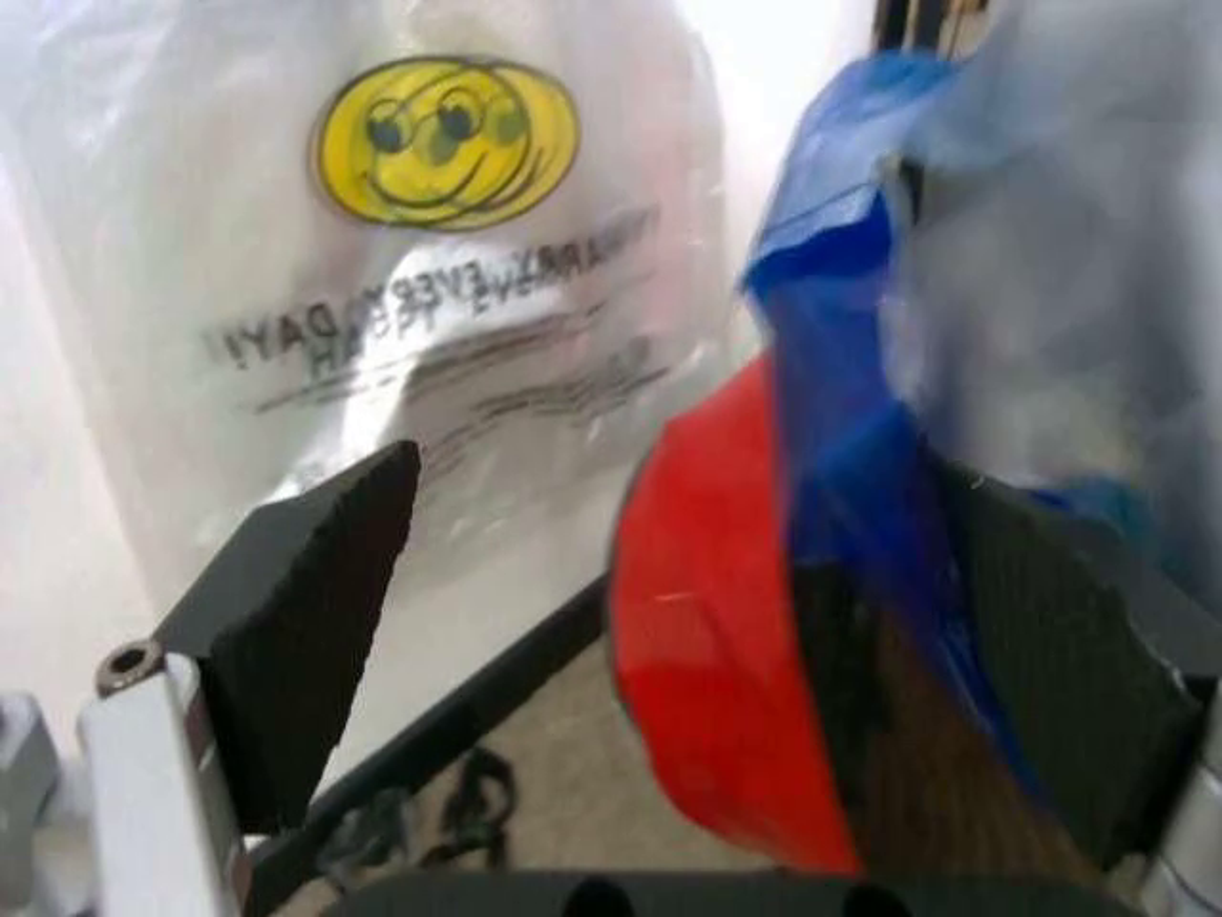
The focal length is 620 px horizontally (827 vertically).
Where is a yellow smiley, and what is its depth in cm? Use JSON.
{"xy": [451, 144], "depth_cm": 32.0}
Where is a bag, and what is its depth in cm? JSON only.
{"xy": [337, 230], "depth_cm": 30.3}
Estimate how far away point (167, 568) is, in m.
0.288
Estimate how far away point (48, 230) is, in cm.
23.0
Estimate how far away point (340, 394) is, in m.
0.319
